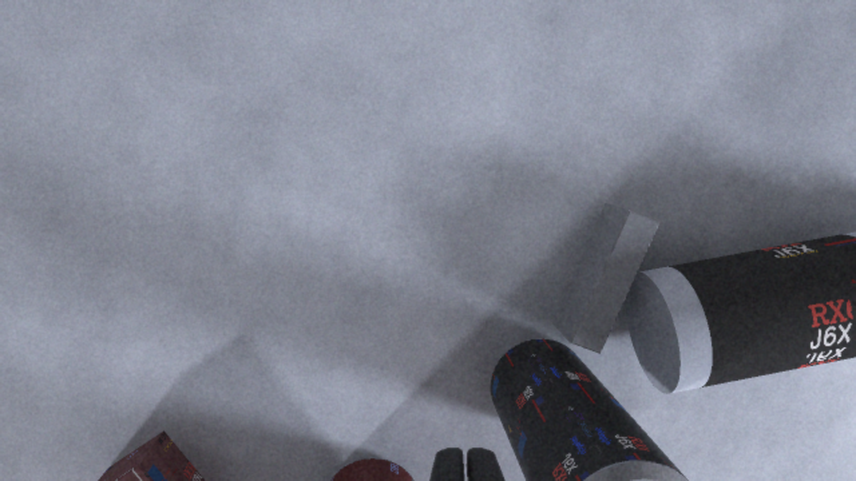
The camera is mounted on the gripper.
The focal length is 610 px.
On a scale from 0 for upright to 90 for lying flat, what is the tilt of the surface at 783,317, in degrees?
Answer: 76
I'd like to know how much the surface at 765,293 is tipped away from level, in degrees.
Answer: 37
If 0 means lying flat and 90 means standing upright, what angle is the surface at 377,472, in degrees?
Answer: 90
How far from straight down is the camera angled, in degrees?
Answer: 11
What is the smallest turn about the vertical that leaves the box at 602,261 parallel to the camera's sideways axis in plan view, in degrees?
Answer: 68
